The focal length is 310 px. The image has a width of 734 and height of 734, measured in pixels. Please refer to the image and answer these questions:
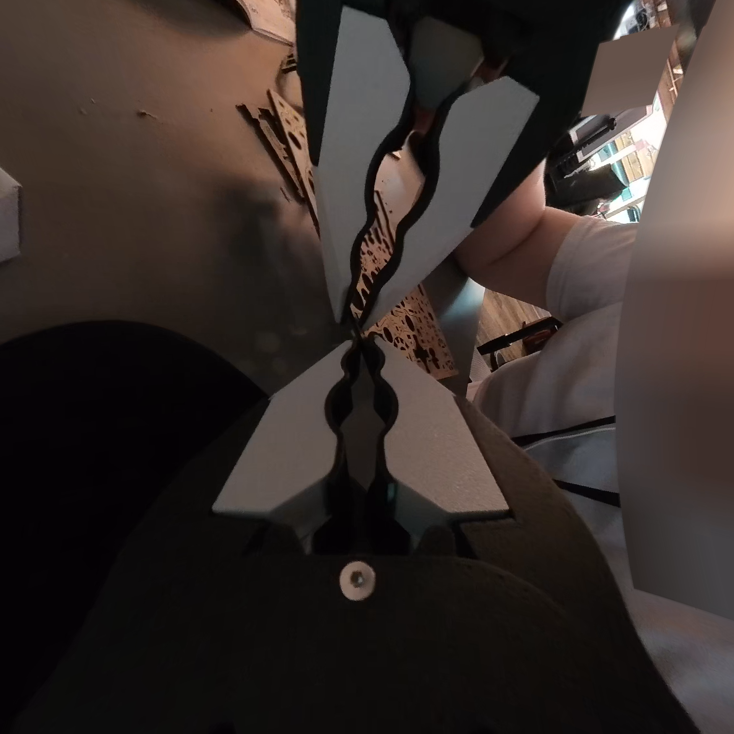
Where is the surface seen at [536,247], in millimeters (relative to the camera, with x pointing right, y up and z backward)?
(181, 128, -330)

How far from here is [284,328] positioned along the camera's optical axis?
6.59 inches

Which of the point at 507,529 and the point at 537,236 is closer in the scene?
the point at 507,529

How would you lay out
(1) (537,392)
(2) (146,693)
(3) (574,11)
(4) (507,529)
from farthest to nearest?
(1) (537,392) > (3) (574,11) > (4) (507,529) > (2) (146,693)

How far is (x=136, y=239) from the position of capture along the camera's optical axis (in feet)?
0.41

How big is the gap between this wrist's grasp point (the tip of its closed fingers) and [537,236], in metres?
0.28

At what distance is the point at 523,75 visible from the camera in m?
0.09

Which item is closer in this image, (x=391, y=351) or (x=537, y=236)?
(x=391, y=351)

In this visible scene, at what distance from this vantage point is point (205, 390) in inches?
4.50

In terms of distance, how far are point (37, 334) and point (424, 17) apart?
15.2 cm

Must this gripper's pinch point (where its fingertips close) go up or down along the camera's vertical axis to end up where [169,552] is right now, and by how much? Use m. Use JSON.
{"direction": "down", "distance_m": 0.049}

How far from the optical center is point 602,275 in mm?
298

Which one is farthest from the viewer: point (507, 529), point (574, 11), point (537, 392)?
point (537, 392)

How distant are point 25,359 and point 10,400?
0.01m

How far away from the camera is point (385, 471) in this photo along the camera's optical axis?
73 millimetres

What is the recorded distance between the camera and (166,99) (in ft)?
0.52

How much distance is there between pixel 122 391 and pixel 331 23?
0.13 meters

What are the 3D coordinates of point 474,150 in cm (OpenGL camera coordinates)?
(3.6, 7.3, -10.4)

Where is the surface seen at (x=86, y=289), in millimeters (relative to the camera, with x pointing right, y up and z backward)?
(-100, 27, -109)

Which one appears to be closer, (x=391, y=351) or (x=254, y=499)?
(x=254, y=499)

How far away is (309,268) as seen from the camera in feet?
0.64

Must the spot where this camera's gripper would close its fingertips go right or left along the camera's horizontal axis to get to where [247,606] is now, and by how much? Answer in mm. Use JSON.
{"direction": "left", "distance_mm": 18}

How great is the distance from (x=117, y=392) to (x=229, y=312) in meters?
0.06

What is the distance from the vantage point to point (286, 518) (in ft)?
0.22

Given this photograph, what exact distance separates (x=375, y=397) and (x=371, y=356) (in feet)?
0.07

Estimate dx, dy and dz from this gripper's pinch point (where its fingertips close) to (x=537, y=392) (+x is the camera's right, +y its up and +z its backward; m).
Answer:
(0.173, -0.040, -0.158)

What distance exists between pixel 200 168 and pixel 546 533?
207 mm
